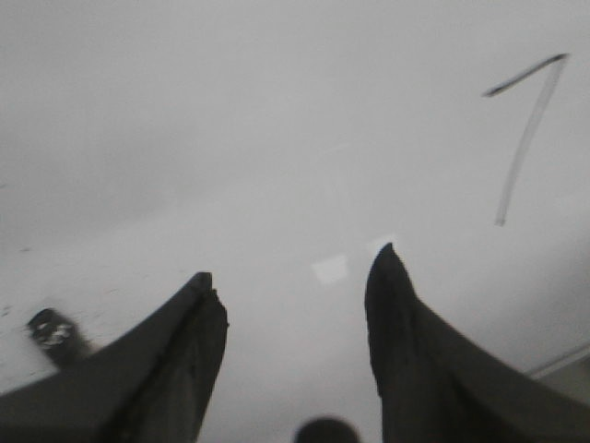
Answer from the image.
From the lens, the spot at 469,17 is about 282mm away.
Going straight from the spot at 339,365 to the spot at 413,357 covers 311mm.
The estimated depth of the spot at 413,357 from the camera is 89mm.
The z-distance from the camera to the spot at 505,232 is 374mm.
The real-world distance between the spot at 469,17 and the spot at 151,269 is approximately 255mm.
